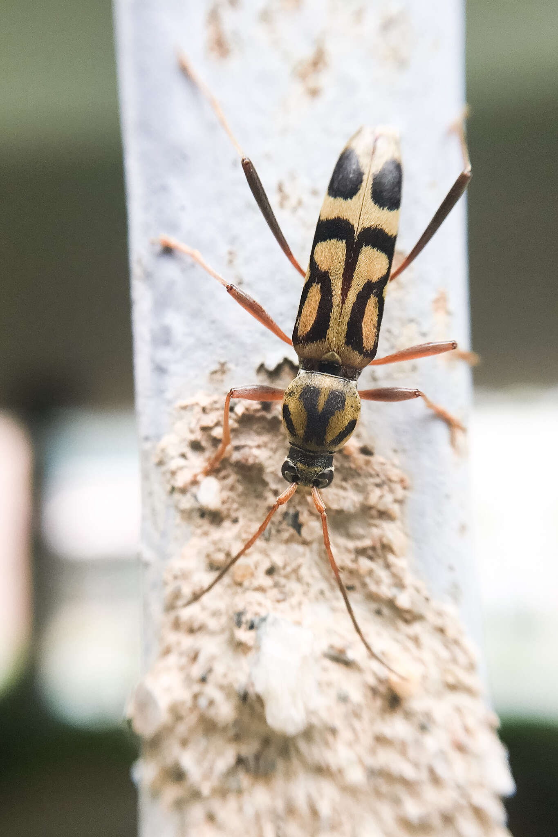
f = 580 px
What distance is the longhorn beetle at (x=335, y=315) from the camera at? -> around 2.3 cm
Please tell me the depth of the spot at pixel (x=395, y=6) as seen from the camera. -> around 2.2 cm
Compute the depth of the spot at pixel (x=352, y=5) in camera coordinates. -> around 2.2 cm
Where along the depth axis is the spot at pixel (x=195, y=33), counting from the camera? -> around 2.2 cm
The spot at pixel (x=367, y=706) is how far from the camera? -> around 2.0 cm
